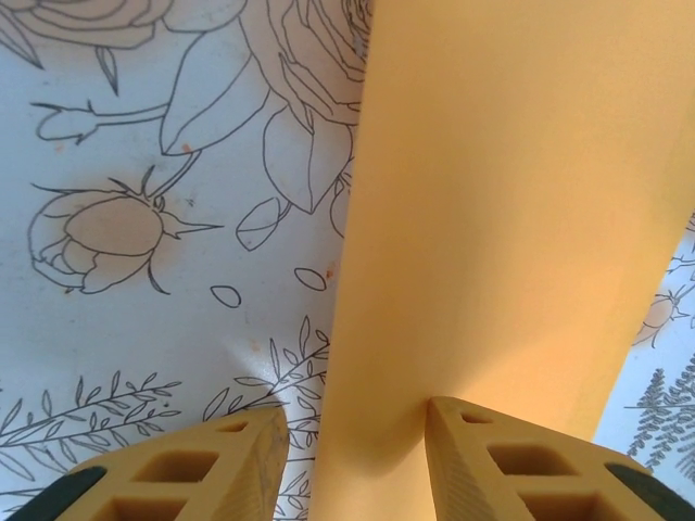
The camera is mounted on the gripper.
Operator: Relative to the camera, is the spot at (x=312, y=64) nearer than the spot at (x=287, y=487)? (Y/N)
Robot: Y
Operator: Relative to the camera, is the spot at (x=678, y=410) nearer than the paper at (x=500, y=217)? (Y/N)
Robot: N
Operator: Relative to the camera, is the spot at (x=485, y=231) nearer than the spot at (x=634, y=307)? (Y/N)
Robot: Y
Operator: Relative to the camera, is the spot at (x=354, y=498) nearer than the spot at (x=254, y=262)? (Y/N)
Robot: N
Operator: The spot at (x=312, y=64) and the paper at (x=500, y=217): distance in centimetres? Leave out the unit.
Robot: 4.8
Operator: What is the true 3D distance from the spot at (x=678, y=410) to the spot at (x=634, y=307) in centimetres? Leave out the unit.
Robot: 6.6
